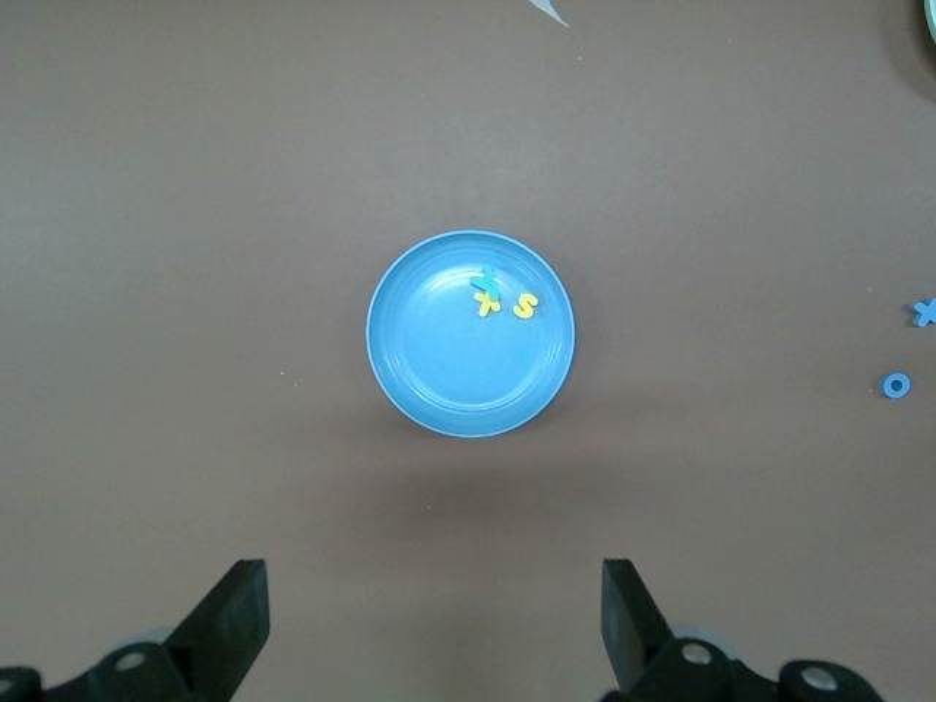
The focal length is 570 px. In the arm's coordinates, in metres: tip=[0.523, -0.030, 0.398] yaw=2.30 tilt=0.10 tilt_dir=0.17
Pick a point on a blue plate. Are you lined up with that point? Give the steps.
Blue plate: pixel (465, 366)
Where the gripper would land: (483, 351)
Error right in the image ≈ -0.018 m
Error up in the image ≈ -0.014 m
Image right, in the arm's axes = (cos(yaw), sin(yaw)) = (cos(2.30), sin(2.30)) = (-0.666, 0.746)
Image up, in the arm's axes = (-sin(yaw), cos(yaw)) = (-0.746, -0.666)
Move = error right · image right + error up · image up = -0.018 · (-0.666, 0.746) + (-0.014) · (-0.746, -0.666) = (0.022, -0.004) m
New position = tip + move = (0.523, -0.030) + (0.022, -0.004) = (0.545, -0.034) m
Distance to move = √(0.022² + (-0.004)²) = 0.022 m
Lined up (within 0.02 m)? 0.022 ≥ 0.02, so no
